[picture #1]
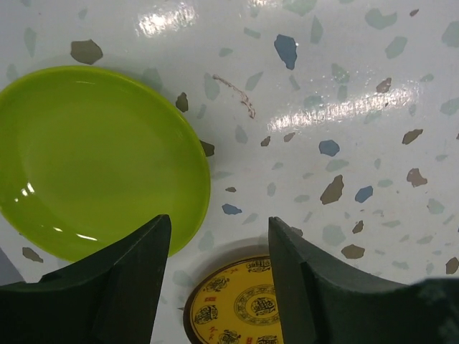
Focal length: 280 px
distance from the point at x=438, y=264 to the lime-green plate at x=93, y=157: 12 inches
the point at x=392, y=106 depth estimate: 7 inches
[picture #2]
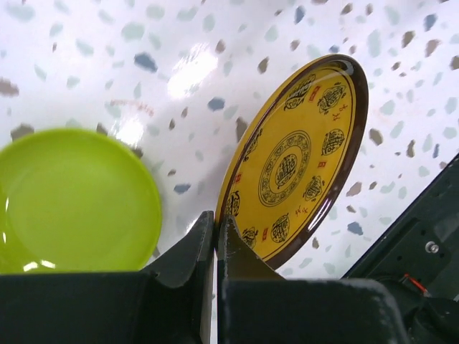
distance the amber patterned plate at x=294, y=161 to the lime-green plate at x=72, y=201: 8 inches
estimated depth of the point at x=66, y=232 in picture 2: 10 inches
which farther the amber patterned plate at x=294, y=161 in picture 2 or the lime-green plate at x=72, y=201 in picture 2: the lime-green plate
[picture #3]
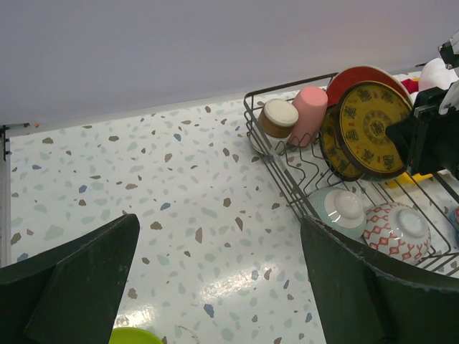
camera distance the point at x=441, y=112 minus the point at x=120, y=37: -8 inches
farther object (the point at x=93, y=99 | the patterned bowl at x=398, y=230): the point at x=93, y=99
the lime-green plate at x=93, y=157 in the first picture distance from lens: 8 inches
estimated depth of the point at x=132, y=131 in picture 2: 10 inches
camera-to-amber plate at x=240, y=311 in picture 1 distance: 10 inches
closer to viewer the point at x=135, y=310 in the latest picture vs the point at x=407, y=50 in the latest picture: the point at x=135, y=310 in the latest picture
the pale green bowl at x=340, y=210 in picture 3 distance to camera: 18 inches
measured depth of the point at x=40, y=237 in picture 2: 10 inches
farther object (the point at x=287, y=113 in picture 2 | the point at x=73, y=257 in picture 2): the point at x=73, y=257 in picture 2
